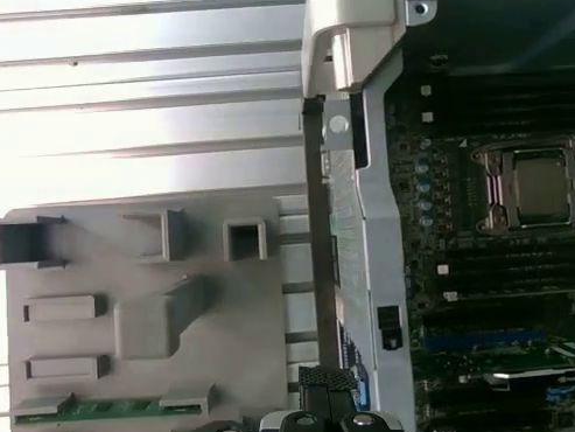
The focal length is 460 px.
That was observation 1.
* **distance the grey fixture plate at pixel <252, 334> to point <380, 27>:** 24.7 centimetres
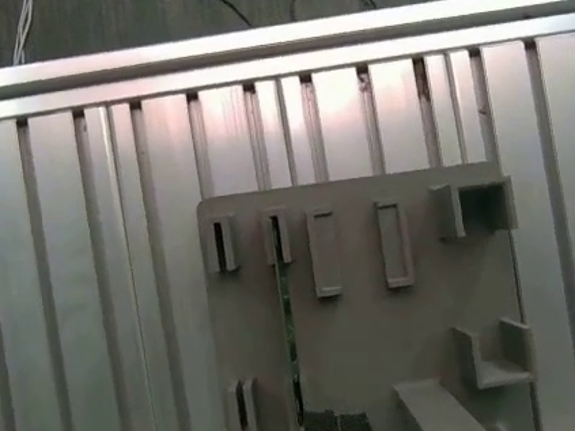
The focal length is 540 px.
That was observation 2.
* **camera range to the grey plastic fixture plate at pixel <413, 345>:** 35.8 centimetres
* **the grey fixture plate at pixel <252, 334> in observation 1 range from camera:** 36.6 centimetres
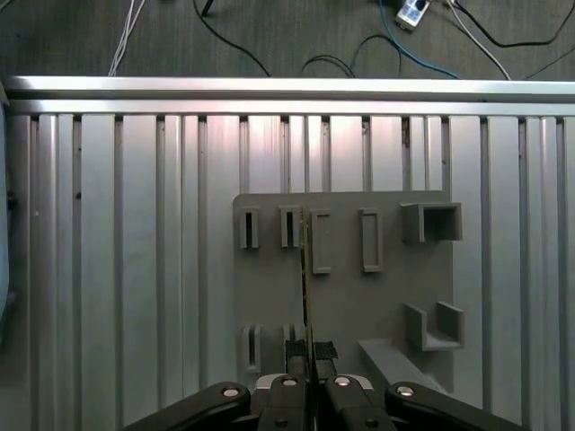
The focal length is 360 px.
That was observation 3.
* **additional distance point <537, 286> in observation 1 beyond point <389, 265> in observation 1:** 14.8 centimetres
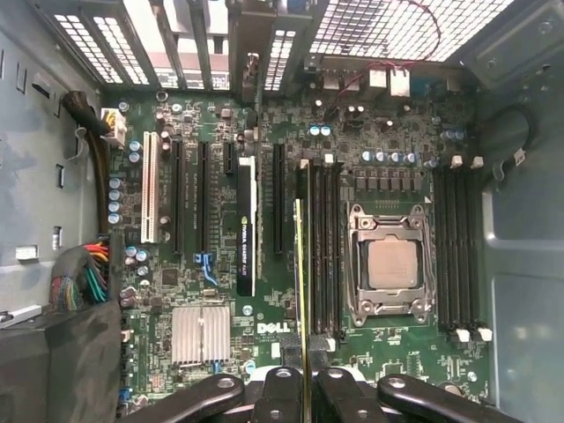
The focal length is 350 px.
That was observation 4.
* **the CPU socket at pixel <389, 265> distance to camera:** 29.3 centimetres
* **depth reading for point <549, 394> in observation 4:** 25.1 centimetres
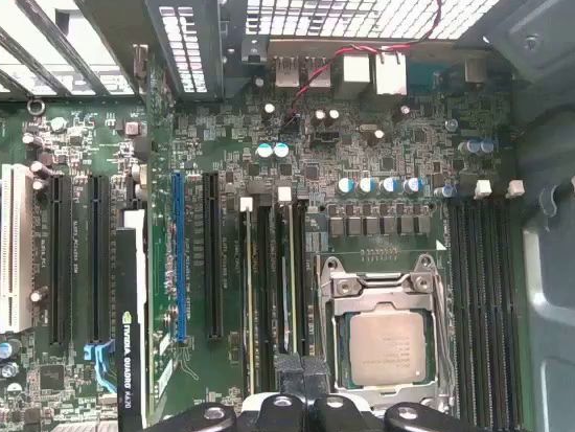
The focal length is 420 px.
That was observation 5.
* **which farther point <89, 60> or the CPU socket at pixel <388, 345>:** the CPU socket at pixel <388, 345>
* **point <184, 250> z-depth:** 22.8 centimetres
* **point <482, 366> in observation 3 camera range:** 34.9 centimetres
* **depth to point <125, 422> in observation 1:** 36.2 centimetres
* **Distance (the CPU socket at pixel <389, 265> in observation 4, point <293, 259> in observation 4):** 8.2 centimetres
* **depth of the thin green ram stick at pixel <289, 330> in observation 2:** 35.5 centimetres
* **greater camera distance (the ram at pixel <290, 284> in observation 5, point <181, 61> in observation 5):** the ram at pixel <290, 284> in observation 5
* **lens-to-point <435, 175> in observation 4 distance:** 31.0 centimetres
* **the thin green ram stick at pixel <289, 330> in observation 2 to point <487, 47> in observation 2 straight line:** 23.9 centimetres
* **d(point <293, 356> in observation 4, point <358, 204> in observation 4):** 18.2 centimetres
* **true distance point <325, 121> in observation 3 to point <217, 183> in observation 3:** 12.3 centimetres
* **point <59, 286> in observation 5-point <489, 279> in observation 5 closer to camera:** point <59, 286> in observation 5
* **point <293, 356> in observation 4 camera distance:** 14.1 centimetres
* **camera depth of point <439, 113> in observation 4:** 31.7 centimetres
